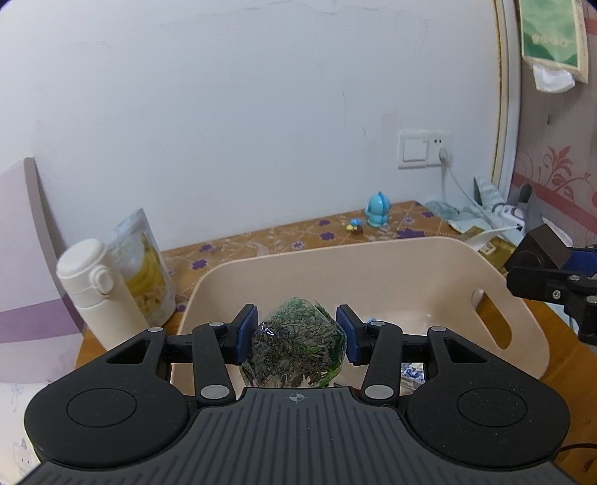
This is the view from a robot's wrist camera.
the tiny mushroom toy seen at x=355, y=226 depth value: 52.0 cm.
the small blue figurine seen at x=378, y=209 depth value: 52.0 cm.
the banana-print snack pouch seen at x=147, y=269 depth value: 34.1 cm.
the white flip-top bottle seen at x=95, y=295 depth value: 20.3 cm.
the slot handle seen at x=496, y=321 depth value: 30.2 cm.
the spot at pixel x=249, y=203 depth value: 54.1 cm.
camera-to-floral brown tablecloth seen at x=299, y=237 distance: 53.7 cm.
